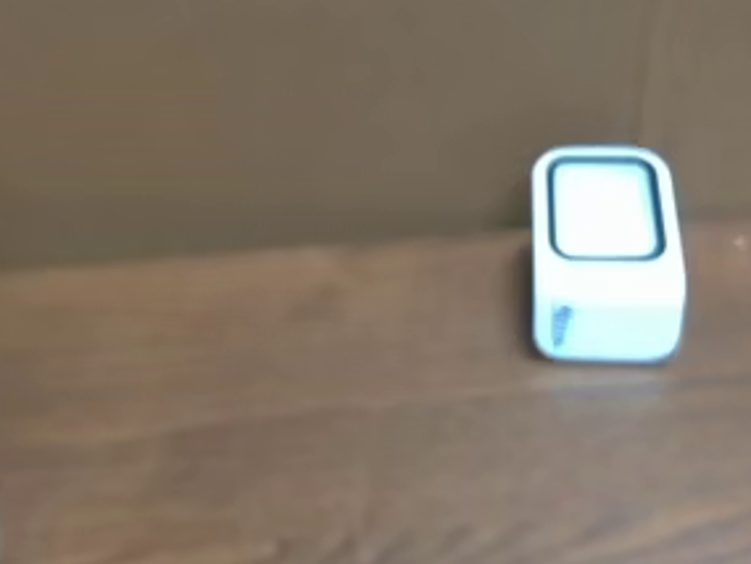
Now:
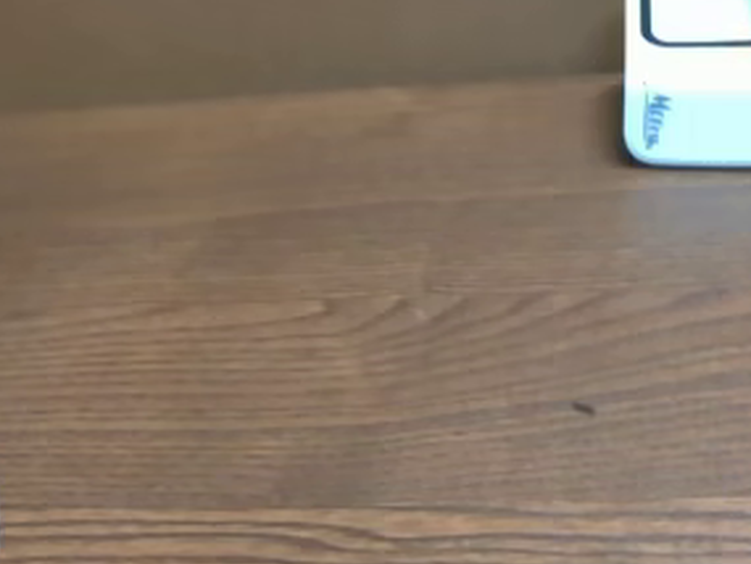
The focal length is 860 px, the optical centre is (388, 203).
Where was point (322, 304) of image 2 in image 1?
[275, 544]
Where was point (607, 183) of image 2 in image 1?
[520, 382]
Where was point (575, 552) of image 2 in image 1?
out of view
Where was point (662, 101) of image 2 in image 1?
[567, 311]
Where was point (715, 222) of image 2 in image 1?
[615, 432]
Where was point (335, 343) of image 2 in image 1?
out of view
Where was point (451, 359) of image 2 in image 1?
out of view
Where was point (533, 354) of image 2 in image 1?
out of view
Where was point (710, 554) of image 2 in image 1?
out of view
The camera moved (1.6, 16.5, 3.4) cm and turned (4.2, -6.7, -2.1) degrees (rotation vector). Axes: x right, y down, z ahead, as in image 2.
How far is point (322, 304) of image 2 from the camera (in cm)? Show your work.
Match in image 1: (275, 544)
Lens distortion: small
Corrected for the turn = (275, 544) rotated by (-4.2, 6.7, 2.1) degrees = (360, 613)
Disparity in y = 613 - 304 = 309 px
Pixels from centre = 613 - 203 = 410 px
Depth = (focal length × move down - pixels from centre × move ahead) / disparity = (860 × 16.5 - 410 × 3.4) / 309 = (14190 - 1394) / 309 = 12796 / 309 = 41.4 cm
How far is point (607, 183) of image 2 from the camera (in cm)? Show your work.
Match in image 1: (520, 382)
Lens distortion: small
Corrected for the turn = (520, 382) rotated by (-4.2, 6.7, 2.1) degrees = (621, 461)
Disparity in y = 461 - 183 = 278 px
Pixels from centre = 461 - 203 = 258 px
Depth = (focal length × move down - pixels from centre × move ahead) / disparity = (860 × 16.5 - 258 × 3.4) / 278 = (14190 - 877.2) / 278 = 13312.8 / 278 = 47.9 cm
